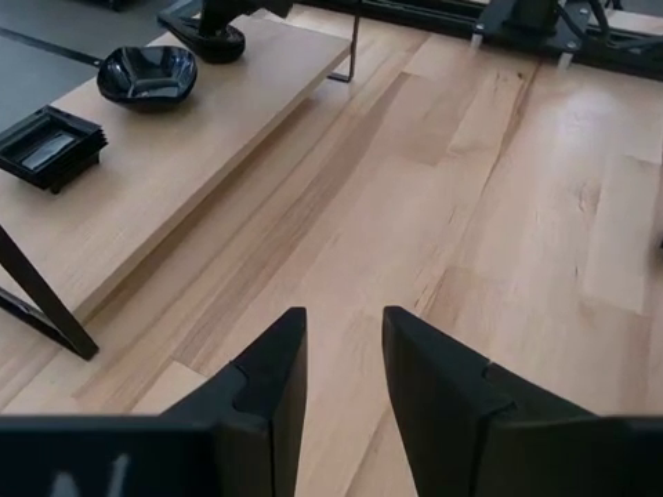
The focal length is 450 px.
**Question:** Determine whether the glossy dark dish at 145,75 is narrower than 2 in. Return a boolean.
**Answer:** false

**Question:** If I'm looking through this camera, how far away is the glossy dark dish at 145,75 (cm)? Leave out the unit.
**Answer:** 39.2

